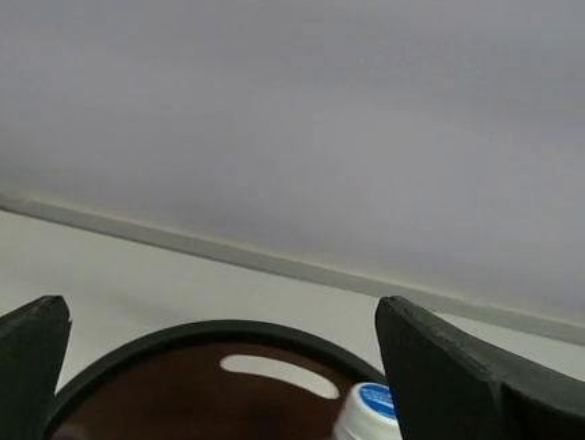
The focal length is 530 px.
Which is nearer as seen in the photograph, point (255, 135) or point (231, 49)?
point (231, 49)

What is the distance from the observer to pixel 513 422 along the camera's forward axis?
78 millimetres

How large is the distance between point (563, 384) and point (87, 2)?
1.598ft

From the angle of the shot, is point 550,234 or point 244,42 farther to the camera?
point 550,234

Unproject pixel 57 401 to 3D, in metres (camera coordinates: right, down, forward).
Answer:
(-0.103, 0.080, 0.221)

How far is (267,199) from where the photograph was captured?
581 mm

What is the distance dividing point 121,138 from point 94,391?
37.3 centimetres

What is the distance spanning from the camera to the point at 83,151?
22.64 inches

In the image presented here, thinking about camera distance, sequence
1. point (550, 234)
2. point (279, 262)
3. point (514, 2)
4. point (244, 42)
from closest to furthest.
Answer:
point (514, 2)
point (244, 42)
point (550, 234)
point (279, 262)

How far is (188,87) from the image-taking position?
50.5 cm

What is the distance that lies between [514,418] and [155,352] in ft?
0.67

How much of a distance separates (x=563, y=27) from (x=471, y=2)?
0.237 feet

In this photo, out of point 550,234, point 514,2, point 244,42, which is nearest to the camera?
point 514,2

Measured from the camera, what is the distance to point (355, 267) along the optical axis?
2.064ft

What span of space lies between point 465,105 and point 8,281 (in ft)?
1.58

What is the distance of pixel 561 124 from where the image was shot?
18.82 inches

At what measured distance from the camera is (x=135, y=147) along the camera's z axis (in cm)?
56.2

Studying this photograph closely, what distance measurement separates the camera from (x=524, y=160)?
50.6 cm

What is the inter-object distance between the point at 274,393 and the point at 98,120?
0.38 metres

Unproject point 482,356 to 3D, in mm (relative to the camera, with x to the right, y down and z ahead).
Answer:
(34, 25, 99)

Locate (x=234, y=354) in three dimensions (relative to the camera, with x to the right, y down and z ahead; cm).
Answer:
(-3.0, 7.0, 27.3)

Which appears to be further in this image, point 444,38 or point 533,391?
point 444,38

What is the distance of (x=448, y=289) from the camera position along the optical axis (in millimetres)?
629
